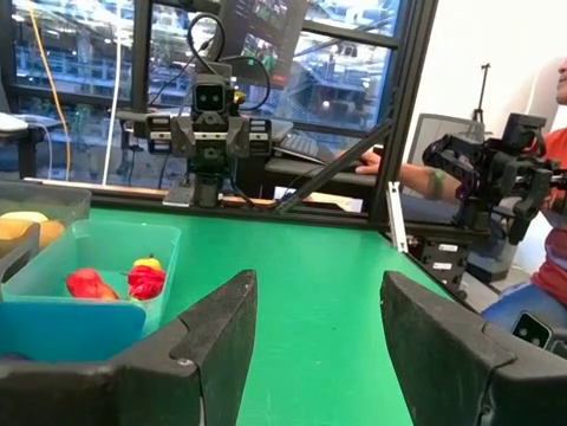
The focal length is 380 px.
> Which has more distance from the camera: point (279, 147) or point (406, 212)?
point (279, 147)
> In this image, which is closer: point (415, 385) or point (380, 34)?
point (415, 385)
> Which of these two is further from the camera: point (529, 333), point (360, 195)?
point (360, 195)
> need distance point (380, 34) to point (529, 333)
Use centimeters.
340.0 centimetres
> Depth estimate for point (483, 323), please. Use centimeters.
7.2 centimetres
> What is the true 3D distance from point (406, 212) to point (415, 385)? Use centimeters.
92.0 centimetres
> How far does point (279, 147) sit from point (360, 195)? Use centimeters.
28.2 centimetres
